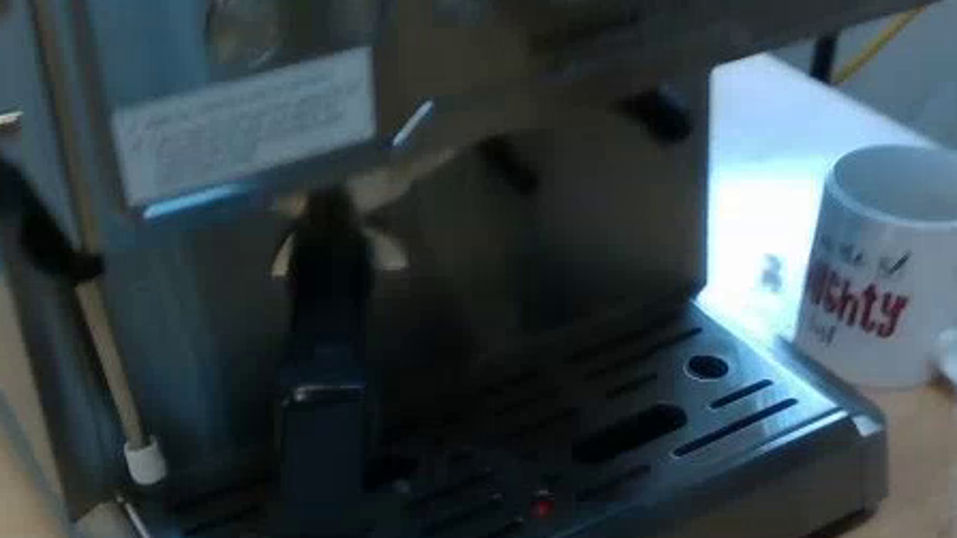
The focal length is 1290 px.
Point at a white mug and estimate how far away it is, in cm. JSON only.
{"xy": [904, 243], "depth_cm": 59.5}
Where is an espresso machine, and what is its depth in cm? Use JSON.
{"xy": [324, 198], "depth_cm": 38.7}
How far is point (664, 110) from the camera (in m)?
0.475
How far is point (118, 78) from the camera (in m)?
0.304
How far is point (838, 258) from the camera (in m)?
0.623
